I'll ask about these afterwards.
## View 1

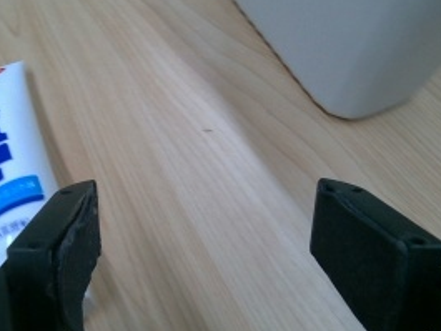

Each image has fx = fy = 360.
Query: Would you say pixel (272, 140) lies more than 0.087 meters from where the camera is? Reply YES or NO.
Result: YES
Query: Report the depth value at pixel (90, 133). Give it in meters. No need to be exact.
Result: 0.20 meters
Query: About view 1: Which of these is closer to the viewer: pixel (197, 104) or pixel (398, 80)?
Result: pixel (398, 80)
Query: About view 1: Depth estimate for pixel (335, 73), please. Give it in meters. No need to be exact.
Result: 0.19 meters
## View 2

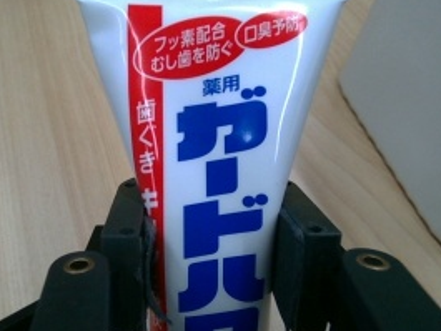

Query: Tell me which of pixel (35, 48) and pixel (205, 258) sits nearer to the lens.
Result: pixel (205, 258)
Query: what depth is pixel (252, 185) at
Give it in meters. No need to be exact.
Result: 0.08 meters
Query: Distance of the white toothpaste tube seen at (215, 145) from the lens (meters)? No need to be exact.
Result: 0.07 meters
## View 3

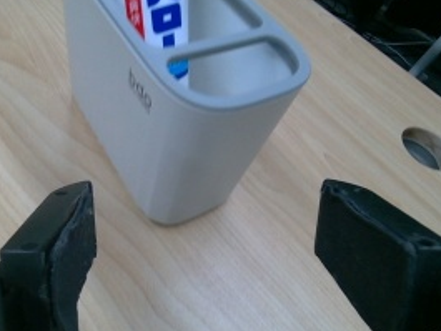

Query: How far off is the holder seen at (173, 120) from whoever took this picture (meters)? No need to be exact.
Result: 0.15 meters
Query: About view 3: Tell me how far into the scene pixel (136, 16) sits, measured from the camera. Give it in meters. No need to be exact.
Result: 0.17 meters
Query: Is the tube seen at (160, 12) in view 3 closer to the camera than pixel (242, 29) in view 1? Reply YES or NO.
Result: YES
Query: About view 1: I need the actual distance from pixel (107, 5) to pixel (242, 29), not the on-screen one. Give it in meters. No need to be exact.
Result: 0.10 meters
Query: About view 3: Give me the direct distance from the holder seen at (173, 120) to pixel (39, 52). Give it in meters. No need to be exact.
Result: 0.20 meters
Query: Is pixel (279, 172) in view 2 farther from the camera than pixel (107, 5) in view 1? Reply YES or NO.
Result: NO
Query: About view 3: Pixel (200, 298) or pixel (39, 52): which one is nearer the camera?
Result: pixel (200, 298)
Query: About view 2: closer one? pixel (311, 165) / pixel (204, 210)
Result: pixel (204, 210)
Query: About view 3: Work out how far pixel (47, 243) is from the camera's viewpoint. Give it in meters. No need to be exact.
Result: 0.06 meters
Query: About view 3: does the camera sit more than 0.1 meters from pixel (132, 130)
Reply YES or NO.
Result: YES
